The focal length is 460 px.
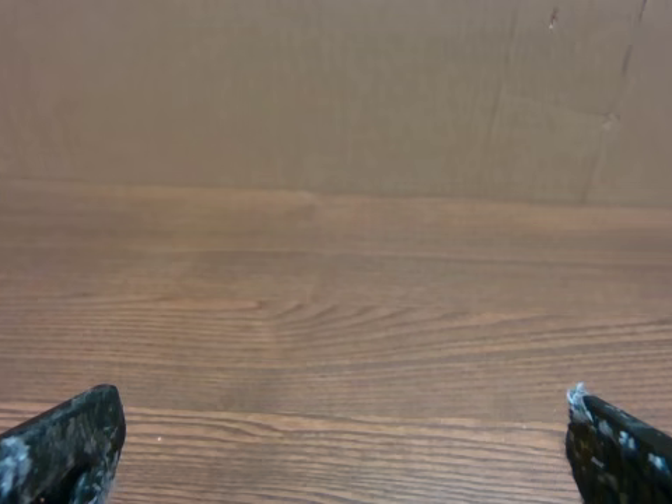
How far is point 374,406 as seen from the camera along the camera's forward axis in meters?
0.31

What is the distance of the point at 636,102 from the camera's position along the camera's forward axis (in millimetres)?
548

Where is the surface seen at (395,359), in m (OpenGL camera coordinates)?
(0.046, -0.082, -0.346)

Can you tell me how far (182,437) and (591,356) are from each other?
306mm

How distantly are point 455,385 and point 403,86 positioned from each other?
38.0 cm

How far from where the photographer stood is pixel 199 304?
402mm

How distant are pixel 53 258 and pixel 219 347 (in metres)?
0.23

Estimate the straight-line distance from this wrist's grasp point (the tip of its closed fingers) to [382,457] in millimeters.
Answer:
202

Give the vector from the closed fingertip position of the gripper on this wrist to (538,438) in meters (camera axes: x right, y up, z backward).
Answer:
(0.127, -0.086, -0.190)

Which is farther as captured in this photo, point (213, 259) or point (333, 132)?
point (333, 132)

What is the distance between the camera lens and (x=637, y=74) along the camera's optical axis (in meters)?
0.53

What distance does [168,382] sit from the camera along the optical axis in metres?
0.32

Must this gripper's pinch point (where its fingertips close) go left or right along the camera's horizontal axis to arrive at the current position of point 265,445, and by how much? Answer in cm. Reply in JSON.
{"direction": "left", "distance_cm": 4.6}

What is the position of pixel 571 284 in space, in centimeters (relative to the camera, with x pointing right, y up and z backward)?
(23.3, -3.2, -43.9)

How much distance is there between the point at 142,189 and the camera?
2.029ft

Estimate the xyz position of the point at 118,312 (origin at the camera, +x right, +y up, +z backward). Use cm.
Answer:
(-18.4, -5.1, -39.0)

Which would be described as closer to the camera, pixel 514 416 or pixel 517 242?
pixel 514 416

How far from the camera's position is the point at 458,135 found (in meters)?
0.58

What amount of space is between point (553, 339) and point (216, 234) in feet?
1.17

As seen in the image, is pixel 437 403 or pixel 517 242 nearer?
pixel 437 403

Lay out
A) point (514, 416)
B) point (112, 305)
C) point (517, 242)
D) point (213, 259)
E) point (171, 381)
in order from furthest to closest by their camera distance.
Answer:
point (517, 242) > point (213, 259) > point (112, 305) > point (171, 381) > point (514, 416)

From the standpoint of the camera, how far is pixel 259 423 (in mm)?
294

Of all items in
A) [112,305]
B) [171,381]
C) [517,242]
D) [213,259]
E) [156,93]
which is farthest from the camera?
[156,93]

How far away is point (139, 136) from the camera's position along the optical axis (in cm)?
60.7

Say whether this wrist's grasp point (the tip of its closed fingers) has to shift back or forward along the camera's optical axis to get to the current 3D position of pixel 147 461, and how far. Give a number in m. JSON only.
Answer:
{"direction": "forward", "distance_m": 0.175}

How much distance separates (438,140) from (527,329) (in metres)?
0.30

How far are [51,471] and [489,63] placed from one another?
58.1 centimetres
